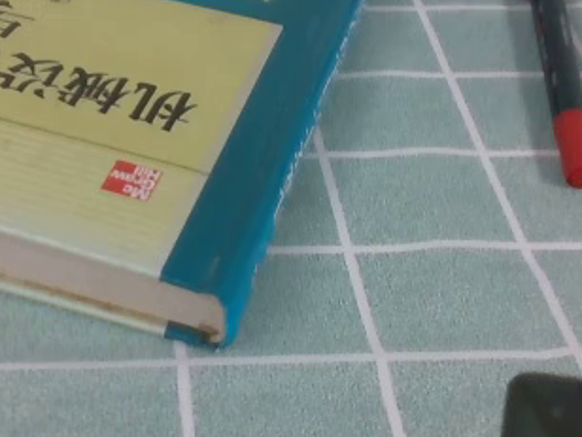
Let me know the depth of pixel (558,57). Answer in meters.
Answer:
0.377 m or so.
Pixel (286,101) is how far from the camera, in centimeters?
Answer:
About 32.7 cm from the camera.
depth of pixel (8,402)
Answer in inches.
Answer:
Roughly 10.4 in from the viewpoint.
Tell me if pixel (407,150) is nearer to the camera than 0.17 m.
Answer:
Nope
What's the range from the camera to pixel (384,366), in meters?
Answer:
0.286 m.
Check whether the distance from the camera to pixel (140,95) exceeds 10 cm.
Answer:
Yep
